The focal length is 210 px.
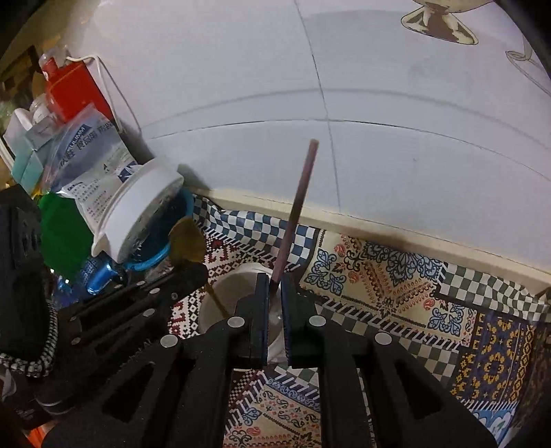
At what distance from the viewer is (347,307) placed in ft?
0.748

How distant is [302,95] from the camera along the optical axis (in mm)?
158

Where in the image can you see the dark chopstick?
[300,193]

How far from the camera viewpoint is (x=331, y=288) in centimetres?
25.0

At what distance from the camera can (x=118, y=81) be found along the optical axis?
0.226 metres

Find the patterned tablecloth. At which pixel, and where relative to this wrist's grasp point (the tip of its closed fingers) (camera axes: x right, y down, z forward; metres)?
[379,276], offset (0.133, 0.023, 0.102)

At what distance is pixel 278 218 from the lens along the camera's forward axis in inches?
12.39

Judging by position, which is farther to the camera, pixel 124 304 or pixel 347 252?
pixel 347 252

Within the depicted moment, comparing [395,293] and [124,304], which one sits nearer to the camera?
[124,304]

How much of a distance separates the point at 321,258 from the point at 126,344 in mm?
249

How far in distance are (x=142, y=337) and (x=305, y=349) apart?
7.3cm

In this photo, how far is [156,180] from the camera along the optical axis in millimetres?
260

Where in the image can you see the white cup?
(220,293)

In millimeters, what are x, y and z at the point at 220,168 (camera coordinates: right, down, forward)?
(-75, -91, 311)

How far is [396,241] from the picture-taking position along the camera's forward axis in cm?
22.4

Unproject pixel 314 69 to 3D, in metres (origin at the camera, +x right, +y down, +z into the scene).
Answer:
(0.035, -0.124, 0.130)

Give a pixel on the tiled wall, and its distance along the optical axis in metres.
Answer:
(413, 172), 0.158 metres

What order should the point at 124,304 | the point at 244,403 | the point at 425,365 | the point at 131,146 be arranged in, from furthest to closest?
the point at 131,146, the point at 244,403, the point at 425,365, the point at 124,304

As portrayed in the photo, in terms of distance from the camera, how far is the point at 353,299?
23.1 cm

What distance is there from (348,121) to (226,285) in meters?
0.187

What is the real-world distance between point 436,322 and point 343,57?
28.3 cm
